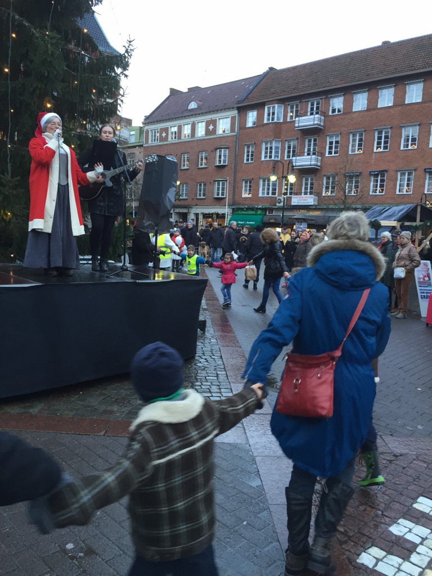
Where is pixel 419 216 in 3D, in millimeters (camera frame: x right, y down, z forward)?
(6764, -2361, 15219)

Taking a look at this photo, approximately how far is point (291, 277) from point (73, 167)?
371cm

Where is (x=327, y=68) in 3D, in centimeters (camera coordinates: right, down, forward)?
(995, -1952, 4088)

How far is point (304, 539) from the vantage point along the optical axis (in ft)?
7.89

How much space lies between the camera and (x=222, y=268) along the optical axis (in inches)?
405

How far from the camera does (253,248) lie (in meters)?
13.7

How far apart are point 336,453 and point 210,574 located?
88cm

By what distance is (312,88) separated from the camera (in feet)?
133

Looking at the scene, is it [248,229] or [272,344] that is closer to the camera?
[272,344]

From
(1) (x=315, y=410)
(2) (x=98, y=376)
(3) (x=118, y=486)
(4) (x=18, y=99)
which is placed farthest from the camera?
(4) (x=18, y=99)

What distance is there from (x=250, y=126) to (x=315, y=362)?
45809mm

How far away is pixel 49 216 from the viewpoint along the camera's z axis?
16.5 feet

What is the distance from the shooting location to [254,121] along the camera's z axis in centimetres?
4472

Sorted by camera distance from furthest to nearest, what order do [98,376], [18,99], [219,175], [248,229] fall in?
[219,175] > [248,229] > [18,99] > [98,376]

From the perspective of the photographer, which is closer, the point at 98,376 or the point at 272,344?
the point at 272,344

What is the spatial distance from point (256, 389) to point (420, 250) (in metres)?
12.3

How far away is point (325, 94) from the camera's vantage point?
39.8 meters

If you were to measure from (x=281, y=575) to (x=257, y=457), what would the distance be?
130 centimetres

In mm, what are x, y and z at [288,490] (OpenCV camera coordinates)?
(388, 1086, 2463)

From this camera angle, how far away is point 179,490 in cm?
170

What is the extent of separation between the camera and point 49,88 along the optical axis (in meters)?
8.02

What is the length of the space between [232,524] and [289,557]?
53 centimetres

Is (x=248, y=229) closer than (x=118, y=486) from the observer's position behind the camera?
No
